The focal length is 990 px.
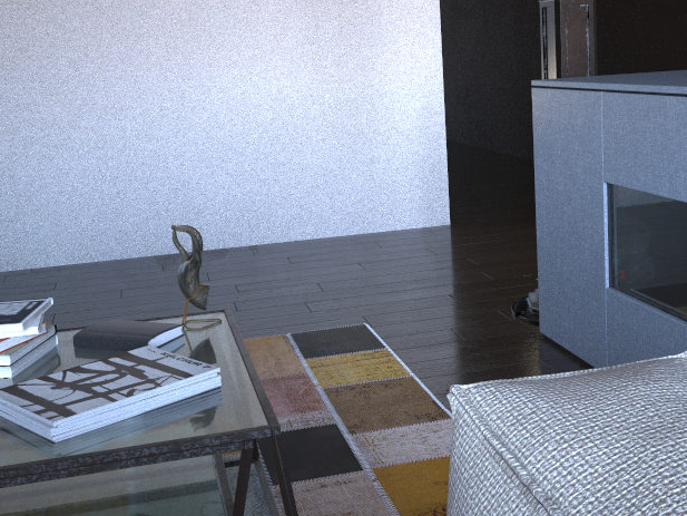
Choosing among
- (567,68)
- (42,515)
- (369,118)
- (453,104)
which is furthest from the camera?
(453,104)

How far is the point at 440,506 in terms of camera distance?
2.09 meters

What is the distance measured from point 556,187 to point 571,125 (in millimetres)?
234

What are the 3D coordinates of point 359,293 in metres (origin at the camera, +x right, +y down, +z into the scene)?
(0.06, 0.14, 3.99)

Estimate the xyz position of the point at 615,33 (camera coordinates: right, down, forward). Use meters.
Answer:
(1.79, -1.47, 6.35)

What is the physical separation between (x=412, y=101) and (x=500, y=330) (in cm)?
214

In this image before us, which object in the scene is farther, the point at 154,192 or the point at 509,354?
the point at 154,192

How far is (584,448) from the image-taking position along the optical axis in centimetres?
77

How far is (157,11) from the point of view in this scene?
4.83 m

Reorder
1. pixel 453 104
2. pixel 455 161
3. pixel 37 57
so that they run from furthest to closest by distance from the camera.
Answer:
pixel 453 104, pixel 455 161, pixel 37 57

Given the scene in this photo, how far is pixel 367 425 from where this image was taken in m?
2.57

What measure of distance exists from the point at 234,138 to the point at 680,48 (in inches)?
104

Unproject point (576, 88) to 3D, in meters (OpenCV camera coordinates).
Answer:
(0.67, -0.49, 2.78)

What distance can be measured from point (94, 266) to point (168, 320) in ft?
9.24

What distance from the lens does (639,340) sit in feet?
8.41

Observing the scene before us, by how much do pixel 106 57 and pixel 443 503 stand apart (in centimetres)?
338

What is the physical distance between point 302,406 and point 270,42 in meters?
2.69

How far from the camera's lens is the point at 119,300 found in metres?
4.16

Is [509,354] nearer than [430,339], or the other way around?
[509,354]

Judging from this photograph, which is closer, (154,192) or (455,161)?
(154,192)

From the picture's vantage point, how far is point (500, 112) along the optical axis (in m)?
8.55

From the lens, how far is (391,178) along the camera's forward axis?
5239 mm

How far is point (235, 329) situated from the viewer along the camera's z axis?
81.5 inches
